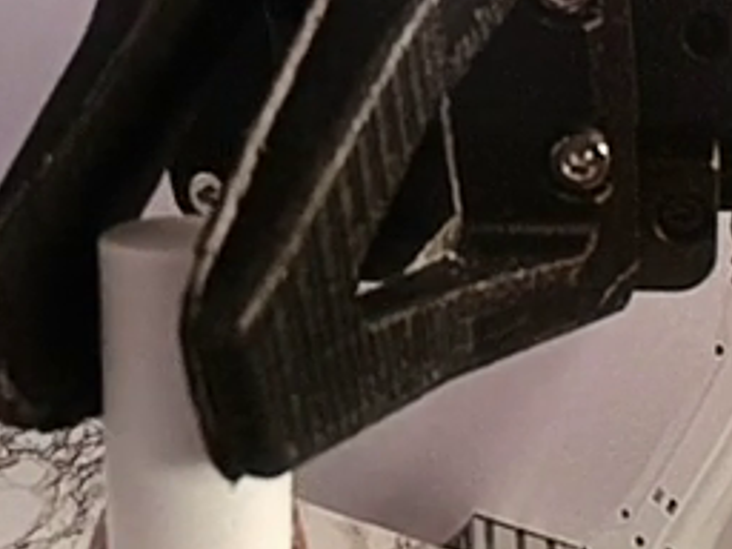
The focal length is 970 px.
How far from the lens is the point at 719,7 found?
12.0 cm

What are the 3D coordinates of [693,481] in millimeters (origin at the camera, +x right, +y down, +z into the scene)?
(175, 112, 491)

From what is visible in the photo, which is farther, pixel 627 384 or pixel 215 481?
pixel 627 384

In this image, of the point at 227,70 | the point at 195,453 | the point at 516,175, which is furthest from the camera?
the point at 516,175

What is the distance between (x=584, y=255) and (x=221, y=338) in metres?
0.06

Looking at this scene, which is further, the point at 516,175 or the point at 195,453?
the point at 516,175

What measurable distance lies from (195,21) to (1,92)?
666 millimetres

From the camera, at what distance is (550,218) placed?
11.7 cm

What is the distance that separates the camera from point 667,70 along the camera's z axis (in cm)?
12.5

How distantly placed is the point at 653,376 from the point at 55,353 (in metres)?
0.74

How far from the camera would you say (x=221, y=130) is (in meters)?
0.09

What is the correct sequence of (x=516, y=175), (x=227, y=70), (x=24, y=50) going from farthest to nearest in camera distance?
(x=24, y=50), (x=516, y=175), (x=227, y=70)

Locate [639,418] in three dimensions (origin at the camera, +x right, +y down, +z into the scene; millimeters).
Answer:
(227, 121, 778)

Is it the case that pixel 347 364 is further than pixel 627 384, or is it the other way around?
pixel 627 384

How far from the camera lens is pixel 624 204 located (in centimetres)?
11.9

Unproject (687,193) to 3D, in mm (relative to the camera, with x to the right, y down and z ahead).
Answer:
(43, -10, 125)

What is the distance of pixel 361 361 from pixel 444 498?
763 millimetres

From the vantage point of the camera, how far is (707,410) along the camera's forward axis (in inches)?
19.14

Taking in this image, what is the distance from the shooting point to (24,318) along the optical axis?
0.07 meters

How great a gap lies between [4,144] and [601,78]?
0.68 m

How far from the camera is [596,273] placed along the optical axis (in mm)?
118

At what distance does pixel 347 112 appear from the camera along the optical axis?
0.235ft

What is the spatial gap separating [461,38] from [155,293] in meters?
0.04
